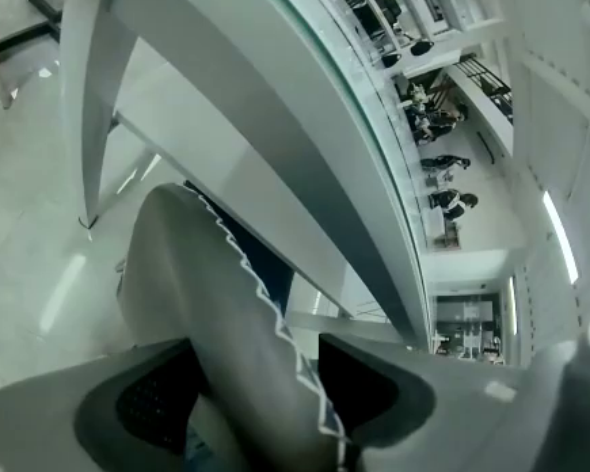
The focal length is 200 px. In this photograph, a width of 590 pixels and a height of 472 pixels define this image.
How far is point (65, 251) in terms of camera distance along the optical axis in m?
0.393

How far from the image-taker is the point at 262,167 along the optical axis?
0.319m

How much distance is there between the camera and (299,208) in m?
0.385

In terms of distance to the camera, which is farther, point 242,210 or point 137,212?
point 137,212

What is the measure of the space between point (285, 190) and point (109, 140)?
0.721 metres

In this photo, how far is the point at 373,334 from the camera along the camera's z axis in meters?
0.496

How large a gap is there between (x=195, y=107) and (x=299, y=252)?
285mm

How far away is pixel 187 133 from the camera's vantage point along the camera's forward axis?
0.218 m

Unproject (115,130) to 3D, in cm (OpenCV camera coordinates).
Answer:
(-65.3, -40.9, 53.8)

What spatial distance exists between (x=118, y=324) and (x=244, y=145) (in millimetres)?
707

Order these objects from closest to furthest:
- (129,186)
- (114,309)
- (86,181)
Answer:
(86,181) → (114,309) → (129,186)

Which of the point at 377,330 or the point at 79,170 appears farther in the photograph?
the point at 377,330

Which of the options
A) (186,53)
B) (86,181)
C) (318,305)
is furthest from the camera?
(318,305)

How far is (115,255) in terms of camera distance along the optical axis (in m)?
0.525

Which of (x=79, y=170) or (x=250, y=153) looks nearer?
(x=79, y=170)

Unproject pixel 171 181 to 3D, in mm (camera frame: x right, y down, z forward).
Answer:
(-491, -228, 714)

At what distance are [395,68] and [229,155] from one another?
115.78 inches

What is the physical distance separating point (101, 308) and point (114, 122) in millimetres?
636

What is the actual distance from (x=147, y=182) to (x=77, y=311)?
0.521m

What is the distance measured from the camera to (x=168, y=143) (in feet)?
0.645

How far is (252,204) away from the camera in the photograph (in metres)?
0.293

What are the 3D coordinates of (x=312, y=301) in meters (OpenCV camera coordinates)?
(0.131, 0.462, 1.418)

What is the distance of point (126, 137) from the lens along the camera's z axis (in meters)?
0.572
